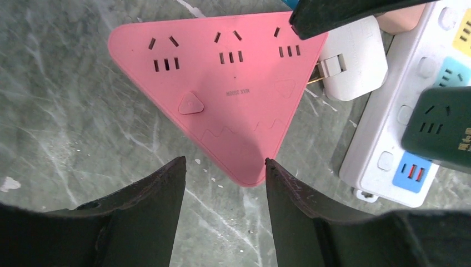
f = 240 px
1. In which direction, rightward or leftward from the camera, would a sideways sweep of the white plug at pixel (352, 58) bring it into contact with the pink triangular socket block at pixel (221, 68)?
Leftward
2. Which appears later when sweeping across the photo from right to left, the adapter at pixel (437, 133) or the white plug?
The white plug
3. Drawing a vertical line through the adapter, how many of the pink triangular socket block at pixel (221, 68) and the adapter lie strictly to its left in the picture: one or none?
One
